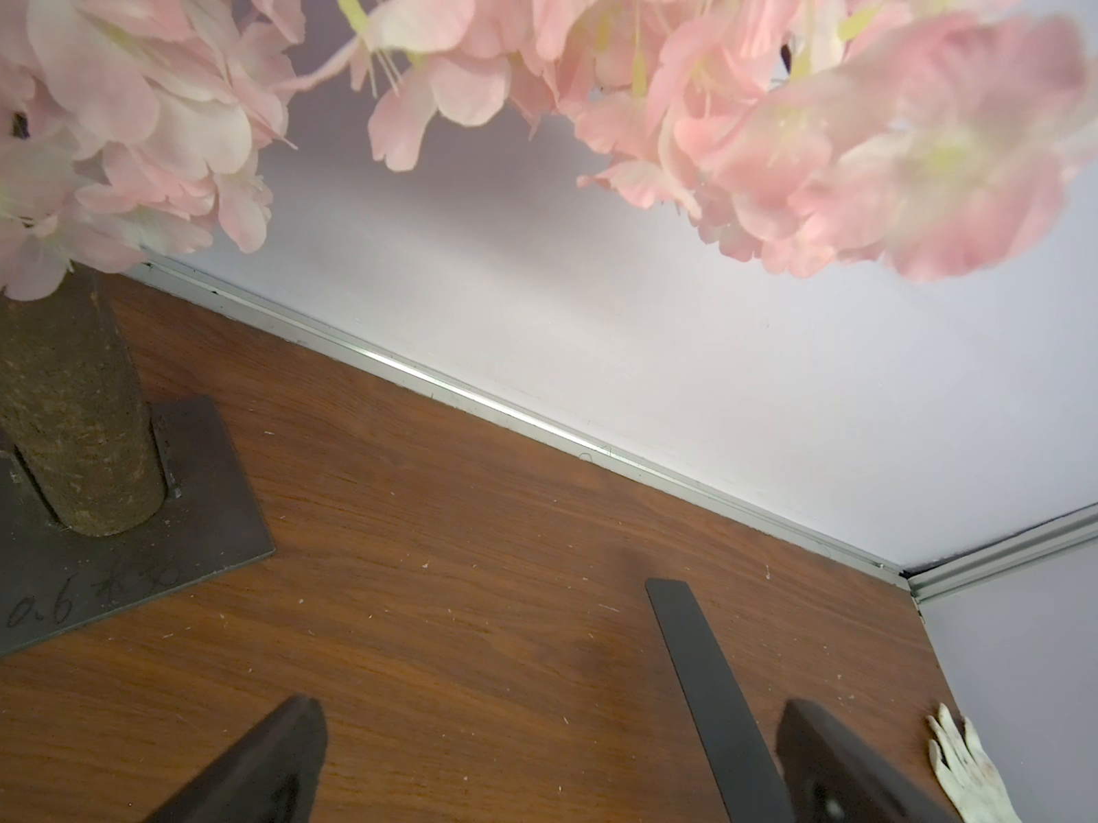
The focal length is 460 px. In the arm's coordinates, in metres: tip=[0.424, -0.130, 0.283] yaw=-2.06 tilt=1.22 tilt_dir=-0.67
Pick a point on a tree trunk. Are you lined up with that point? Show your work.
Tree trunk: pixel (43, 352)
Spot straight below the gripper: (359, 800)
Offset right in the picture ≈ -0.174 m
Offset up in the picture ≈ 0.116 m
Picture right, in the arm's axes = (cos(yaw), sin(yaw)) = (cos(-2.06), sin(-2.06)) = (-0.470, -0.883)
Picture up, in the arm's axes = (-sin(yaw), cos(yaw)) = (0.883, -0.470)
Move = offset right * picture right + offset up * picture up = -0.174 * (-0.470, -0.883) + 0.116 * (0.883, -0.470) = (0.184, 0.099) m
Goal = tip + move = (0.424, -0.130) + (0.184, 0.099) = (0.608, -0.031) m
Length of the move = sqrt(0.184^2 + 0.099^2) = 0.209 m
Lined up (within 0.02 m)? 0.209 >= 0.02, so no
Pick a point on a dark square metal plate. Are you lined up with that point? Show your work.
Dark square metal plate: pixel (48, 578)
Spot straight below the gripper: (359, 800)
Offset right in the picture ≈ -0.199 m
Offset up in the picture ≈ 0.091 m
Picture right, in the arm's axes = (cos(yaw), sin(yaw)) = (cos(-2.06), sin(-2.06)) = (-0.470, -0.883)
Picture up, in the arm's axes = (-sin(yaw), cos(yaw)) = (0.883, -0.470)
Move = offset right * picture right + offset up * picture up = -0.199 * (-0.470, -0.883) + 0.091 * (0.883, -0.470) = (0.174, 0.133) m
Goal = tip + move = (0.424, -0.130) + (0.174, 0.133) = (0.598, 0.003) m
Length of the move = sqrt(0.174^2 + 0.133^2) = 0.219 m
Lined up (within 0.02 m)? 0.219 >= 0.02, so no
